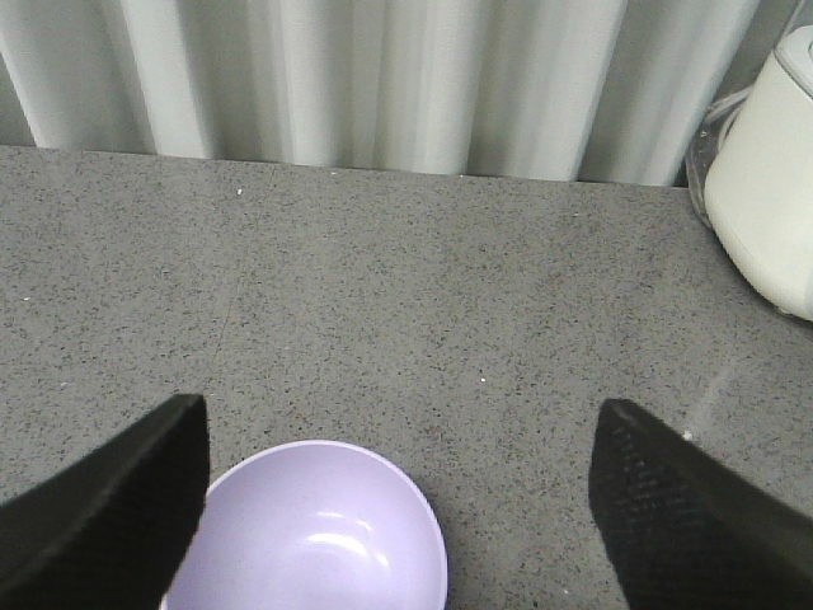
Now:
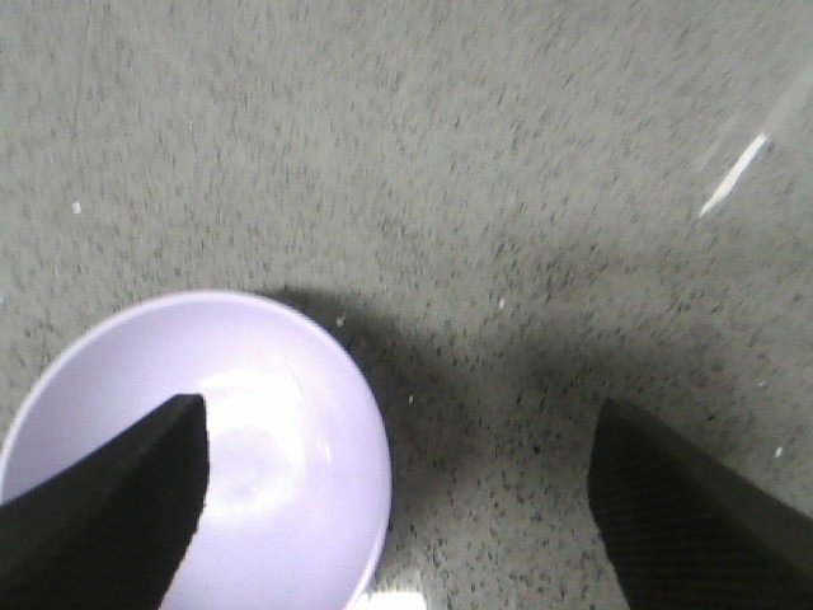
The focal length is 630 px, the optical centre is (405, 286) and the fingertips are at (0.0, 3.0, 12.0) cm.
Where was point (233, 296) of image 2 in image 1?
[331, 442]
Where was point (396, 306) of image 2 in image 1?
[436, 487]
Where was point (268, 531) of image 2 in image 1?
out of view
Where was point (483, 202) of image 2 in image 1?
[497, 423]
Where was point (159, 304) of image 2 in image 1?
[277, 448]
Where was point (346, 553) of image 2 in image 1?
out of view
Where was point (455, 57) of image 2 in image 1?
[479, 331]
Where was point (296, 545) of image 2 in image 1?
out of view
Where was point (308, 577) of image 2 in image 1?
out of view
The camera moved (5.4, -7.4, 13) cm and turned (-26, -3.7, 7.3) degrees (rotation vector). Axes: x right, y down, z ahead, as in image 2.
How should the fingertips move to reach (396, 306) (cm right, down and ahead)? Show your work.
Same point in image 1: (436, 487)
Lens distortion: small
Without the rotation = (436, 487) rotated by (26, 3.7, -7.3) degrees = (482, 187)
Disparity in y = 187 − 306 = -119 px
Pixels from centre = 187 − 286 = -99 px
Depth = (focal length × move down − pixels from centre × move ahead) / disparity = (630 × (-7.4) − (-99) × 13) / (-119) = (-4662 − (-1287)) / (-119) = -3375 / (-119) = 28.4 cm
Right of the camera = (x − centre x) × depth / focal length = (396 − 405) × 28.4 / 630 = -0.4 cm
Down from the camera = (y − centre y) × depth / focal length = (306 − 286) × 28.4 / 630 = 0.9 cm
Offset = (right, down, depth) − fingertips = (-0.4, 0.9, 28.4) − (0.0, 3.0, 12.0) = (-0.4, -2.1, 16.4) cm
Between the fingers? no
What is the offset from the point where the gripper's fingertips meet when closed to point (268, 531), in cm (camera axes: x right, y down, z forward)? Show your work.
Same point in image 1: out of view, so can't triangulate
Depth by eye ≈ 25.1 cm
Right of the camera = (x − centre x) × depth / focal length = (268 − 405) × 25.1 / 630 = -5.5 cm
Down from the camera = (y − centre y) × depth / focal length = (531 − 286) × 25.1 / 630 = 9.8 cm
Offset = (right, down, depth) − fingertips = (-5.5, 9.8, 25.1) − (0.0, 3.0, 12.0) = (-5.5, 6.8, 13.1) cm
Between the fingers? no
